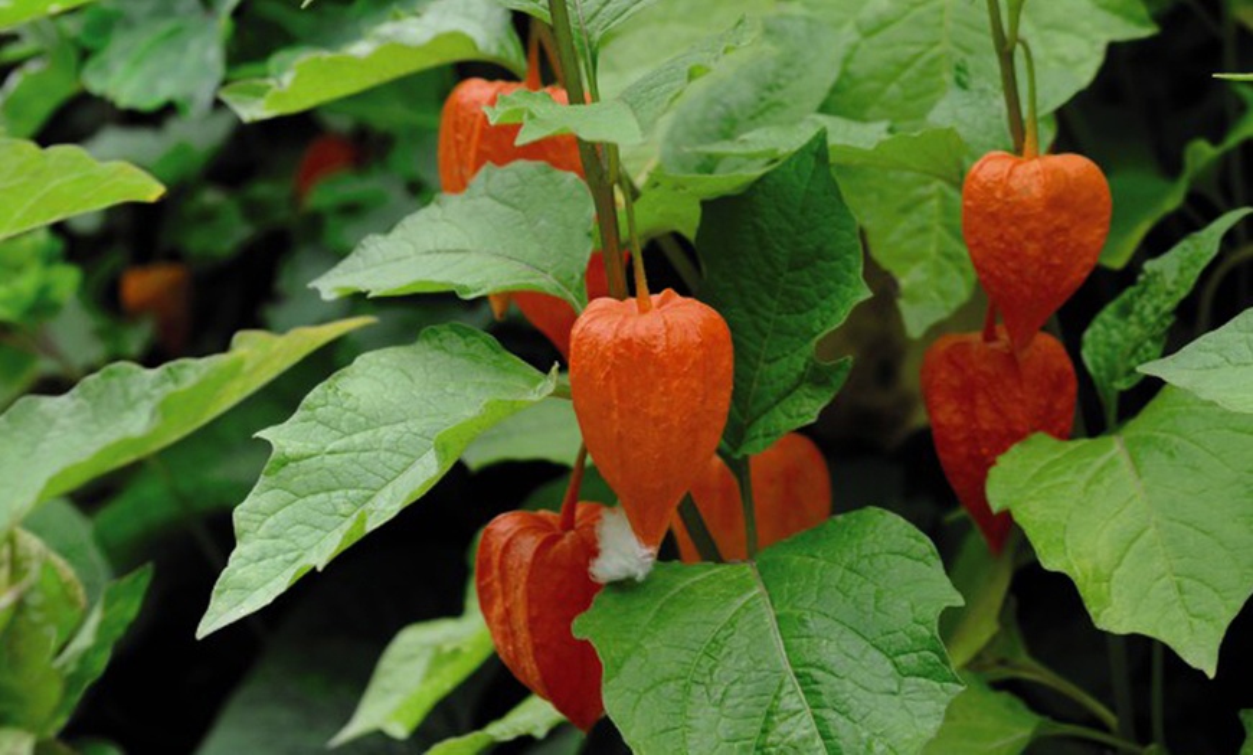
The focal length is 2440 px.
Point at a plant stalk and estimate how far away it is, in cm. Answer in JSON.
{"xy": [746, 503], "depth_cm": 58.0}
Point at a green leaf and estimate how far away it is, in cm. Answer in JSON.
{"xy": [366, 457], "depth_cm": 51.8}
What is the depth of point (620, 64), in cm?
73.3
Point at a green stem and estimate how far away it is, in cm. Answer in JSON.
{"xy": [1057, 686], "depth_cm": 62.3}
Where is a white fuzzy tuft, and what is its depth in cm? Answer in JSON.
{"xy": [620, 551], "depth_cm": 54.9}
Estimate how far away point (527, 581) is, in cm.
55.0
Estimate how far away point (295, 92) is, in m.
0.614
